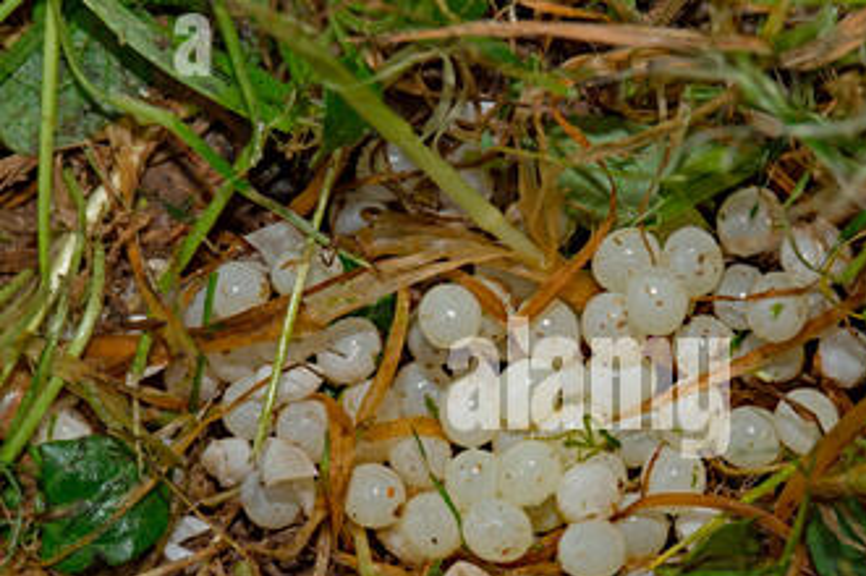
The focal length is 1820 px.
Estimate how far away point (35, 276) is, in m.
0.108
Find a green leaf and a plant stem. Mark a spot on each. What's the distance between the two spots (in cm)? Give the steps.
Green leaf: at (652, 171), depth ≈ 10.6 cm
Plant stem: at (294, 307), depth ≈ 10.5 cm
Gap across the image ≈ 2.2 cm
Depth gap = 10.6 − 10.5 = 0.1 cm
Straight-line distance = √(gap across the image² + depth gap²) = √(2.2² + 0.1²) = 2.2 cm
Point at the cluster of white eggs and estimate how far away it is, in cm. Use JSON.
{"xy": [532, 462], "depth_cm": 10.3}
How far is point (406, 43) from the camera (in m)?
0.102
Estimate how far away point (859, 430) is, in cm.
10.2
